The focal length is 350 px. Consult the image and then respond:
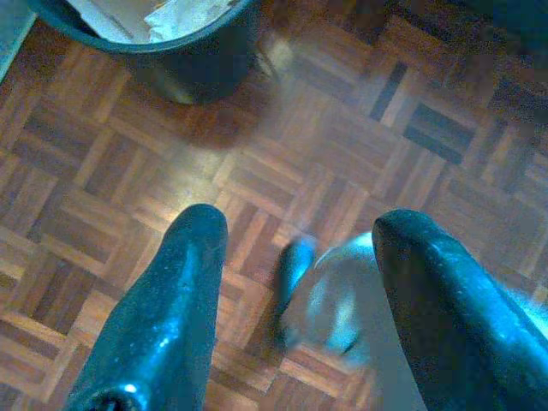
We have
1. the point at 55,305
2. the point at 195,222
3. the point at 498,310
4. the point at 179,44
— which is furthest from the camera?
the point at 55,305

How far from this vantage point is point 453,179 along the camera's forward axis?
0.666 m

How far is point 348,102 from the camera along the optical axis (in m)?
0.666

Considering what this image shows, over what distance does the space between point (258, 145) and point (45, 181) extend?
0.410 metres

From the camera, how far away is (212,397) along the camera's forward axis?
25.06 inches

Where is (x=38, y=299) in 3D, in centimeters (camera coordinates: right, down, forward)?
(-44.5, 17.8, 64.1)

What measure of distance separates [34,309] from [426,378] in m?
0.763

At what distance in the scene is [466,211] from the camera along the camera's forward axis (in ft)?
2.180

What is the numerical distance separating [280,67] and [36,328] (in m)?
0.674

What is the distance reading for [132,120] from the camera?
657 mm

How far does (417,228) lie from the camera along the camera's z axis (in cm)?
8.2

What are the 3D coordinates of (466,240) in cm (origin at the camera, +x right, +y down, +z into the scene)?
(36.6, 6.9, 66.2)

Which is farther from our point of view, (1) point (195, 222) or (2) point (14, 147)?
(2) point (14, 147)

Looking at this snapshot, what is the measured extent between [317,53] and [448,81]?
10.38 inches

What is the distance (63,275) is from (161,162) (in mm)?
280

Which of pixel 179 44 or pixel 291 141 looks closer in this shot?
pixel 179 44

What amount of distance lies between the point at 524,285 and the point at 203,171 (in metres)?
0.655

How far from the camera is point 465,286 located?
62mm

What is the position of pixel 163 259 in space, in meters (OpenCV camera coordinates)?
(-0.023, 0.011, 0.069)

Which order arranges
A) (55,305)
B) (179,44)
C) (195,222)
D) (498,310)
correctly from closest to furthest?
(498,310)
(195,222)
(179,44)
(55,305)

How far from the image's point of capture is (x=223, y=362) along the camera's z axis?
642 millimetres

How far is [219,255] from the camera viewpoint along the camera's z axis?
0.086 meters
